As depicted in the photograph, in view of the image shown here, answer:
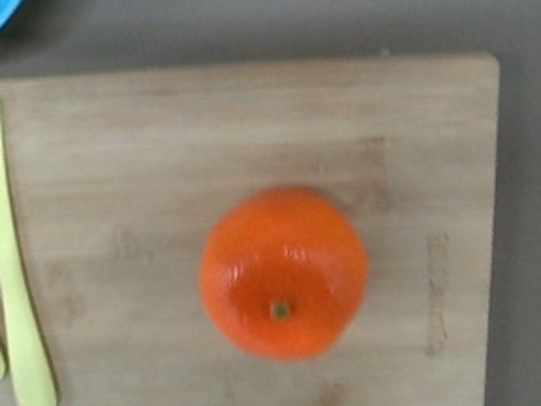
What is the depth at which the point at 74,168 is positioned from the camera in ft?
1.134

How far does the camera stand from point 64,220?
0.355 m

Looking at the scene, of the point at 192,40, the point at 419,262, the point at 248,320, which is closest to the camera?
the point at 248,320

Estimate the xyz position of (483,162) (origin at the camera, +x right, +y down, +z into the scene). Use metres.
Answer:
(0.100, -0.019, 0.340)

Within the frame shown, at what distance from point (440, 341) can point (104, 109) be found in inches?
8.01

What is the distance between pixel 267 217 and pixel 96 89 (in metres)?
0.099

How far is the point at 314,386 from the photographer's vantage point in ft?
1.269

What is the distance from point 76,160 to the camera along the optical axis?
344mm

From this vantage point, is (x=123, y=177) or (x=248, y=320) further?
(x=123, y=177)

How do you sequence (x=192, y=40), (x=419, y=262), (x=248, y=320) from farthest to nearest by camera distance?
1. (x=419, y=262)
2. (x=192, y=40)
3. (x=248, y=320)

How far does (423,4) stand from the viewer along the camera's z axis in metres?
0.329

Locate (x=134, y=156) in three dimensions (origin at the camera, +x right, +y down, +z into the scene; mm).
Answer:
(-64, -22, 343)

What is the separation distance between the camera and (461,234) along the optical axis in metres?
0.353

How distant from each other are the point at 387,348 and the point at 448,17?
16.8 cm

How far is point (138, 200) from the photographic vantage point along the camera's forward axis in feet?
1.152

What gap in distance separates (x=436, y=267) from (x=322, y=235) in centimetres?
8.1

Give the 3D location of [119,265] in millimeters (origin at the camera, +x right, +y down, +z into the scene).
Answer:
(-75, 31, 364)

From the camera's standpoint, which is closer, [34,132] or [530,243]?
[34,132]

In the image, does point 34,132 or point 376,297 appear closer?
point 34,132

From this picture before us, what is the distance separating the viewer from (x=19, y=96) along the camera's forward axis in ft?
1.095

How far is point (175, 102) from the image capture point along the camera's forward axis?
1.097ft

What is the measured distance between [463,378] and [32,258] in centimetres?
22.9

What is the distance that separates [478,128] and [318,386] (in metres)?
0.157
